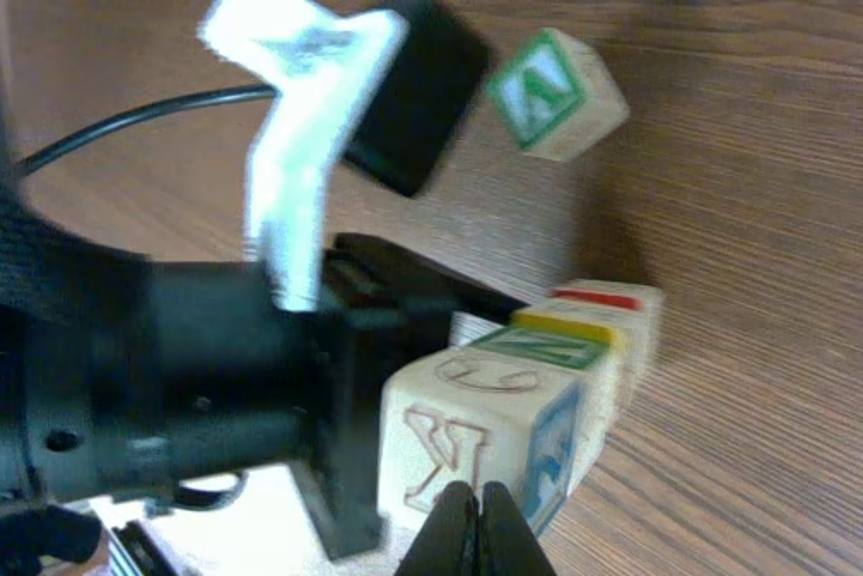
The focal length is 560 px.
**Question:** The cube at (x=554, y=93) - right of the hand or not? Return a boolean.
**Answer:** true

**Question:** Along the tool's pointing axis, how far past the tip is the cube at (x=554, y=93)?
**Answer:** Looking down the gripper's axis, the fingertips are behind the cube at (x=554, y=93) by 120 mm.

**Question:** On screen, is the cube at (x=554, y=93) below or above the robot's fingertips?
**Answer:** The cube at (x=554, y=93) appears above the robot's fingertips in the image.

